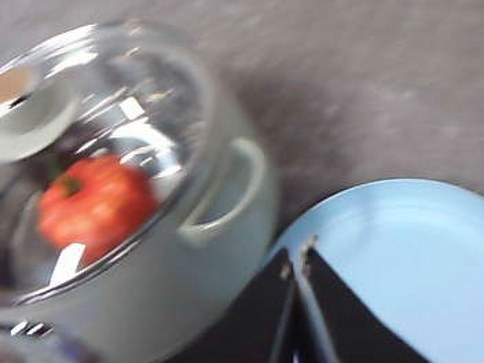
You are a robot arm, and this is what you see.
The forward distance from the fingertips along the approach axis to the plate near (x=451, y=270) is 9.8 inches.
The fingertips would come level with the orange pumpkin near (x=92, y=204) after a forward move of 10.6 inches.
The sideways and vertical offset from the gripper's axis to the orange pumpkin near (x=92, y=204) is 5.5 inches to the left and 4.8 inches down.
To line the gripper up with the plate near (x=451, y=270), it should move 4.2 inches to the right and 6.4 inches down.
